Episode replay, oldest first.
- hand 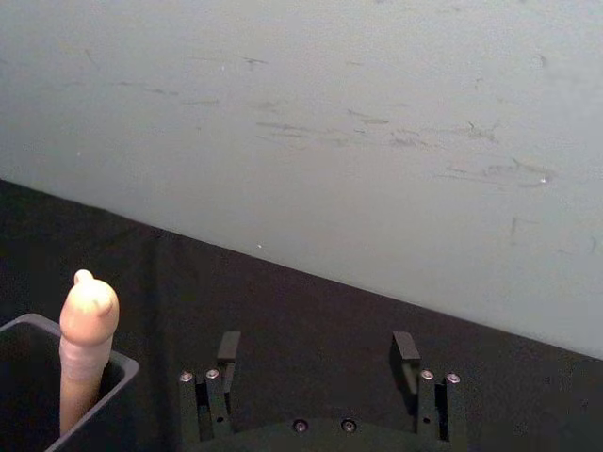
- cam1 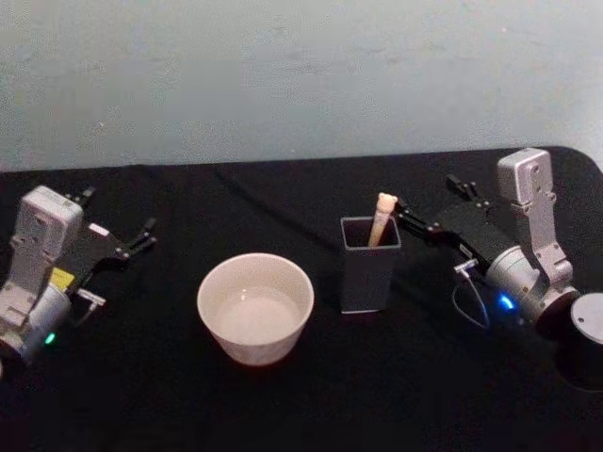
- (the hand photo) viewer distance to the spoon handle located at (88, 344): 0.117 m
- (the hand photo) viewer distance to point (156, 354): 0.313 m
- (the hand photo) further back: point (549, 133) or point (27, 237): point (27, 237)
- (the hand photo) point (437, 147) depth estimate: 0.331 m
